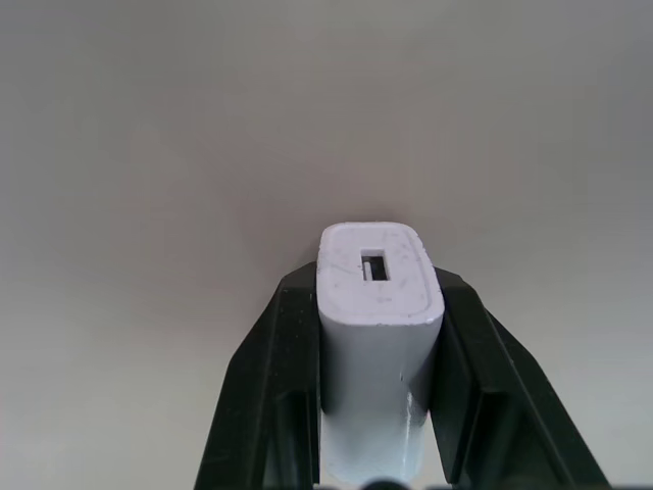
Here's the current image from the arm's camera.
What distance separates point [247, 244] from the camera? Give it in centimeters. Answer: About 10.4 centimeters from the camera.
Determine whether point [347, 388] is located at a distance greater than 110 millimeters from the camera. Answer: No.
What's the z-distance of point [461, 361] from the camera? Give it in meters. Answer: Around 0.065 meters.
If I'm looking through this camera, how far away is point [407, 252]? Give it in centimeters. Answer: Depth: 8.6 centimeters.
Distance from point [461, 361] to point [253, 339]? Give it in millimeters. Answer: ~35 millimeters
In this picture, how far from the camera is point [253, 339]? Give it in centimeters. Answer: Point [253, 339] sits about 7.1 centimeters away.
